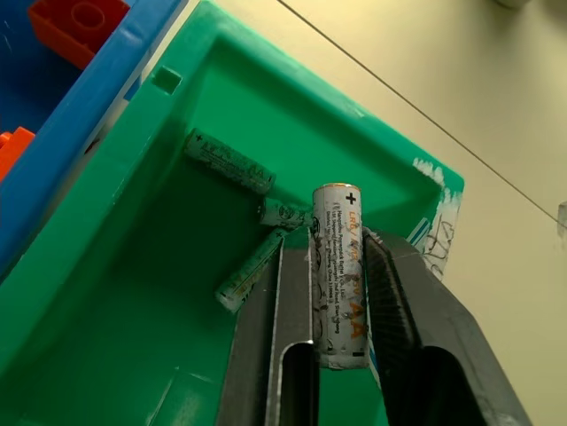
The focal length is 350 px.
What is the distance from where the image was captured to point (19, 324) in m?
0.083

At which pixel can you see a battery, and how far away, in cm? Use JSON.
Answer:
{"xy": [337, 276], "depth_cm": 8.7}

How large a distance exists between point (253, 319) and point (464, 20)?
0.366 meters

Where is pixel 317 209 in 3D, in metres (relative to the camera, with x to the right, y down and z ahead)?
(0.011, -0.001, 0.096)

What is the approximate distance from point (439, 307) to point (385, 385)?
20 mm

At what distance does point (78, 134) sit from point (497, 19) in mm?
398

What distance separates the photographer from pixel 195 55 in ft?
0.370

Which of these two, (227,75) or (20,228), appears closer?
(20,228)

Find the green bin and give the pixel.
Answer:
(114, 292)

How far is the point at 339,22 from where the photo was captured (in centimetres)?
24.9

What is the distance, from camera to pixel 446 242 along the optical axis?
0.503 ft

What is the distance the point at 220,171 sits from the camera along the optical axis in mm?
191

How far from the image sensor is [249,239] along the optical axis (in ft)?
0.660

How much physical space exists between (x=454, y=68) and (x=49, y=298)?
0.331m

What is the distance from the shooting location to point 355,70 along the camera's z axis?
0.248 meters

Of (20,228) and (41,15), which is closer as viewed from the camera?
(20,228)

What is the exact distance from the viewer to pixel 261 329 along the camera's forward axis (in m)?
0.061

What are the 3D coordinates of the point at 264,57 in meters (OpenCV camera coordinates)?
(-0.005, -0.055, 0.124)

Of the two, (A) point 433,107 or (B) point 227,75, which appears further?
(A) point 433,107
